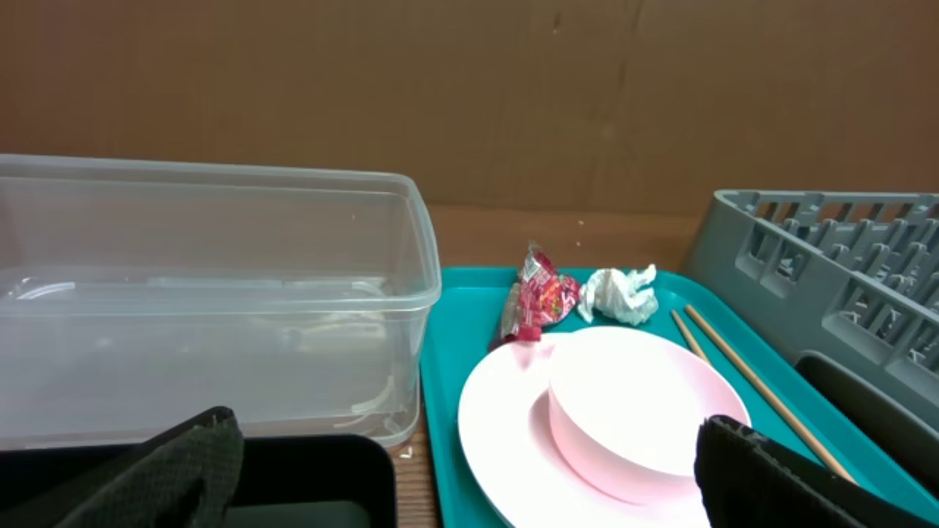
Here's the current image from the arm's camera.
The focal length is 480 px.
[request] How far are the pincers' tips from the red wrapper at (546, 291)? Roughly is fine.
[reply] About 34 cm straight-line.
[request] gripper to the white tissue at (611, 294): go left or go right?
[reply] I'd say right.
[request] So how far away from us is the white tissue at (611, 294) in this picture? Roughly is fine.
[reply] Close to 41 cm.
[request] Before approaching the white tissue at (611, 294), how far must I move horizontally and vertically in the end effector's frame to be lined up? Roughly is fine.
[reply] Move the gripper 12 cm to the right and 13 cm down.
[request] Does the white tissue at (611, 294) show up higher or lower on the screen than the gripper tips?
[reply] In the photo, the white tissue at (611, 294) appears higher than the gripper tips.
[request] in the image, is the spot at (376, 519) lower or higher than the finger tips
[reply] The spot at (376, 519) is lower in the image.
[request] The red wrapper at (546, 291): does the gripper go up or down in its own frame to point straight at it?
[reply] In the gripper frame, the vertical direction toward the red wrapper at (546, 291) is down.
